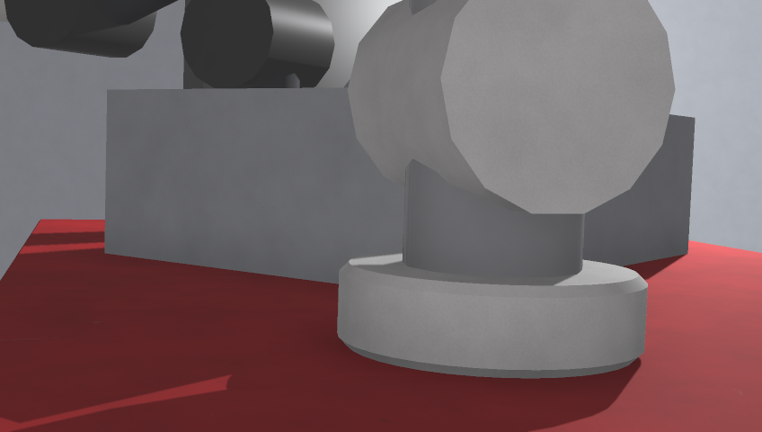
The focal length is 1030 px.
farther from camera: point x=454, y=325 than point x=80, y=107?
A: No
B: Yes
A
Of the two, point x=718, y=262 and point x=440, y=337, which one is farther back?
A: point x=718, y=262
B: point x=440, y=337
A
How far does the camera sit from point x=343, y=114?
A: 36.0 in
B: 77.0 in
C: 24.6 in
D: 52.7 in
C
